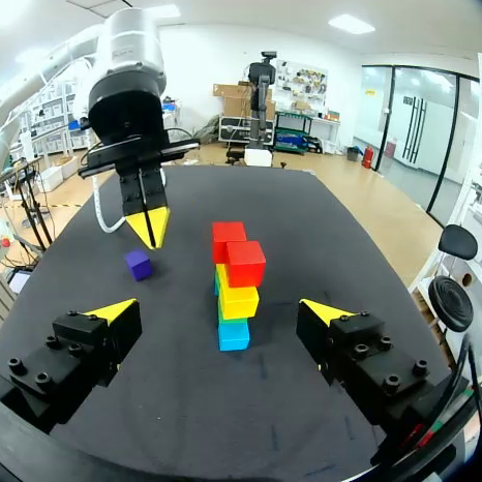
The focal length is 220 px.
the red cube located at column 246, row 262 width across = 3.3 cm.
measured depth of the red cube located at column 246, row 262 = 17.9 cm.
